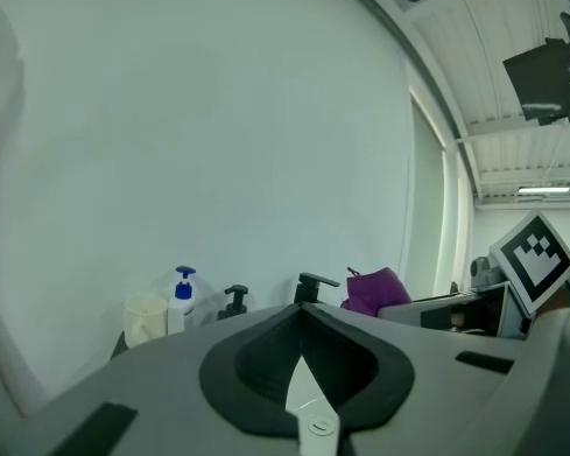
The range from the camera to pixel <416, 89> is 1.13 meters.
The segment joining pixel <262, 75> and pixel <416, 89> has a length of 1.75 meters.
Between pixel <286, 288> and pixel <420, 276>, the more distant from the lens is pixel <420, 276>.
